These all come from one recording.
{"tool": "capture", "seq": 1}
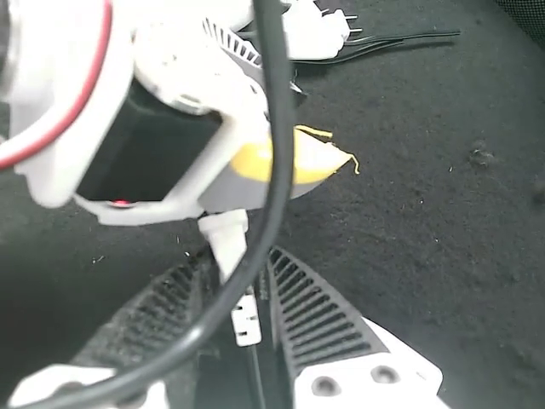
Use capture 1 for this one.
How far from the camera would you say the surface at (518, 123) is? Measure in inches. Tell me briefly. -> Maybe 12.5 inches.
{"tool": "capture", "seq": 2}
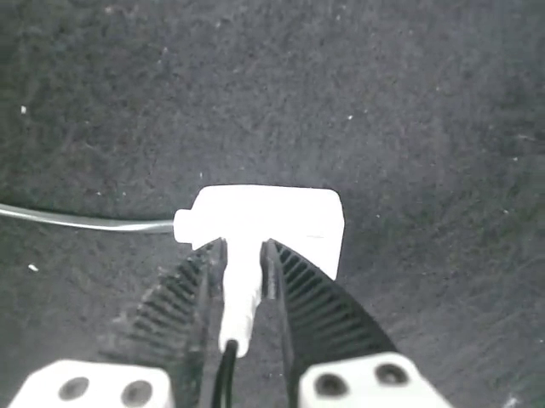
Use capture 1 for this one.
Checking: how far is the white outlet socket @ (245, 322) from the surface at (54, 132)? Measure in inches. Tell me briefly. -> About 3.1 inches.
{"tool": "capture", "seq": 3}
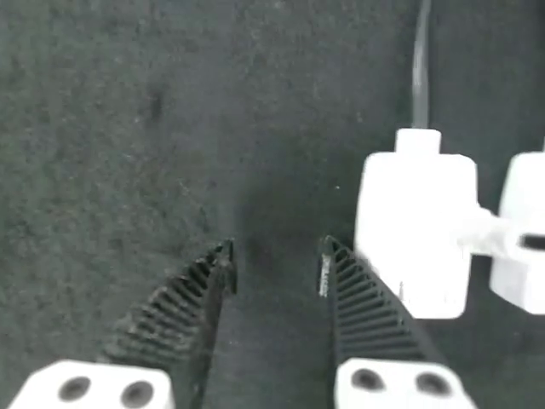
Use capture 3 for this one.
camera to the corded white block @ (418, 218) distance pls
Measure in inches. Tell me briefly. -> 4.4 inches or so.
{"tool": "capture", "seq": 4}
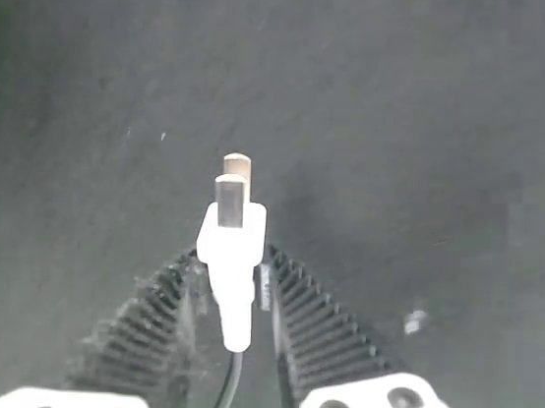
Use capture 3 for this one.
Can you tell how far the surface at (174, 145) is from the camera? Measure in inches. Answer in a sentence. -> The surface at (174, 145) sits about 4.7 inches away.
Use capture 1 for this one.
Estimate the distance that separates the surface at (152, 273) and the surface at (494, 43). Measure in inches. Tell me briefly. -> About 14.8 inches.
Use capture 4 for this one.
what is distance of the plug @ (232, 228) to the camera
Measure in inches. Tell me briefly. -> Looks like 4.5 inches.
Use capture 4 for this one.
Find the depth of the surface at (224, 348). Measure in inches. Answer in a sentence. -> The camera is 6.9 inches from the surface at (224, 348).
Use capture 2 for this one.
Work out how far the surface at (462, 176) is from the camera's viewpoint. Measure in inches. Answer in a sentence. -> That's 4.8 inches.
